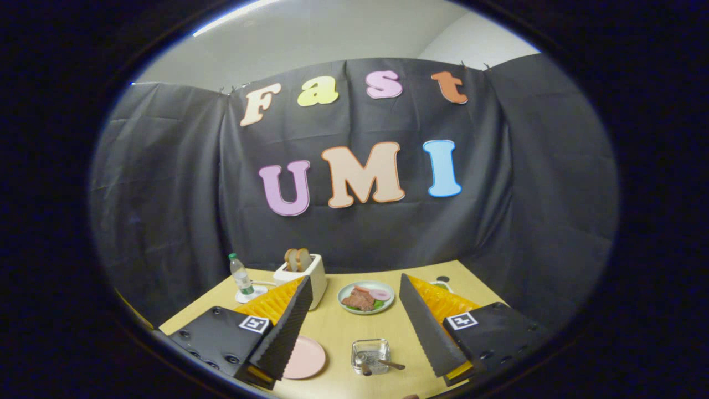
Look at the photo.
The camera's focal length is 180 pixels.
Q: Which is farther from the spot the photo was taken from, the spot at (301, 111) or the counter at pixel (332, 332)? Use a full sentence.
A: Comparing the counter at pixel (332, 332) and the spot at (301, 111), the more distant object is the spot at (301, 111).
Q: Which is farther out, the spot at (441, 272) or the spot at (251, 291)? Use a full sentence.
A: Between the spot at (441, 272) and the spot at (251, 291), the one lying at greater depth is the spot at (441, 272).
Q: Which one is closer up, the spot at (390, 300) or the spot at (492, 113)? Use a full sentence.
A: Of the spot at (390, 300) and the spot at (492, 113), the lower depth value goes to the spot at (390, 300).
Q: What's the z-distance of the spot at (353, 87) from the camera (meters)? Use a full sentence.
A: The distance from the camera to the spot at (353, 87) is 0.758 m.
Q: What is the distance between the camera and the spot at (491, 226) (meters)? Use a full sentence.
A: From where the picture was taken, the spot at (491, 226) is about 0.760 m away.
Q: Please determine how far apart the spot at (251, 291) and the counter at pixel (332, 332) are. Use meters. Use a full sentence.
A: The counter at pixel (332, 332) lies at a distance from the spot at (251, 291) of about 0.368 m.
